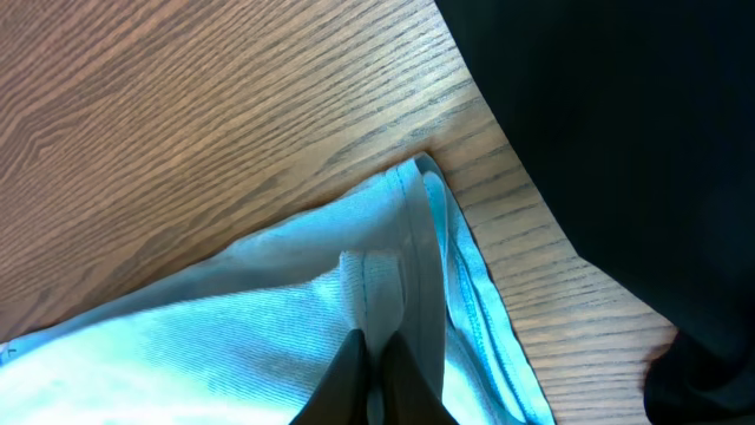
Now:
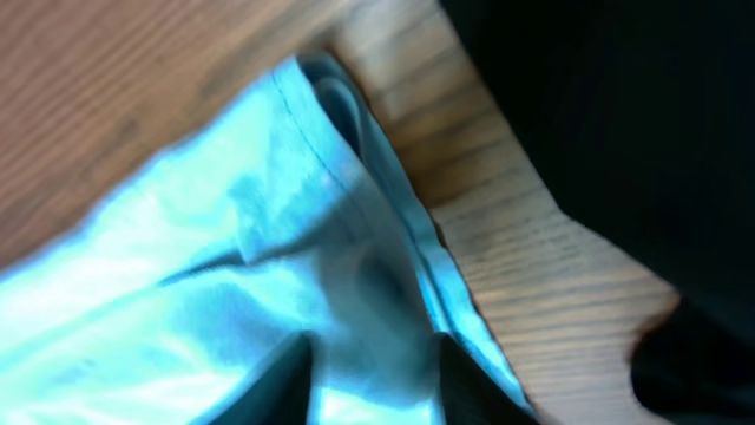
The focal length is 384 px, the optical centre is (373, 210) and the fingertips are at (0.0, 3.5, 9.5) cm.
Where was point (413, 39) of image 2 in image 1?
[479, 139]
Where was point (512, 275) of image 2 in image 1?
[543, 306]
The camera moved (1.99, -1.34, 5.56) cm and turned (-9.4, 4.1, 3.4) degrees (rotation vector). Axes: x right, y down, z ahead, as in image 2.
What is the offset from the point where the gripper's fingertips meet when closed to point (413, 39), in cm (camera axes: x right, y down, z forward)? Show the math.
Same point in image 1: (479, 139)
Lens distortion: small
Corrected for the turn = (479, 139) rotated by (9.4, -4.1, -3.4) degrees = (448, 67)
Shift in x = 448 - 413 = 35 px
Pixels from centre = 448 - 373 = 75 px
Depth = (focal length × move right - pixels from centre × move ahead) / shift = (384 × 1.99 - 75 × 5.56) / 35 = (764.16 - 417) / 35 = 347.16 / 35 = 9.9 cm
Right of the camera = (x - centre x) × depth / focal length = (413 - 373) × 9.9 / 384 = 1.0 cm
Down from the camera = (y - centre y) × depth / focal length = (39 - 210) × 9.9 / 384 = -4.4 cm
Offset = (right, down, depth) - fingertips = (1.0, -4.4, 9.9) - (0.0, 3.5, 9.5) = (1.0, -7.9, 0.4) cm
Between the fingers? no
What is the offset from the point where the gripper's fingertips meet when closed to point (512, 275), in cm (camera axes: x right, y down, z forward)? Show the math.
Same point in image 1: (543, 306)
Lens distortion: small
Corrected for the turn = (543, 306) rotated by (9.4, -4.1, -3.4) degrees = (511, 231)
Shift in y = 231 - 275 = -44 px
Pixels from centre = 231 - 210 = 21 px
Depth = (focal length × move down - pixels from centre × move ahead) / shift = (384 × (-1.34) - 21 × 5.56) / (-44) = (-514.56 - 116.76) / (-44) = -631.32 / (-44) = 14.3 cm
Right of the camera = (x - centre x) × depth / focal length = (512 - 373) × 14.3 / 384 = 5.2 cm
Down from the camera = (y - centre y) × depth / focal length = (275 - 210) × 14.3 / 384 = 2.4 cm
Offset = (right, down, depth) - fingertips = (5.2, 2.4, 14.3) - (0.0, 3.5, 9.5) = (5.2, -1.1, 4.8) cm
Between the fingers? no
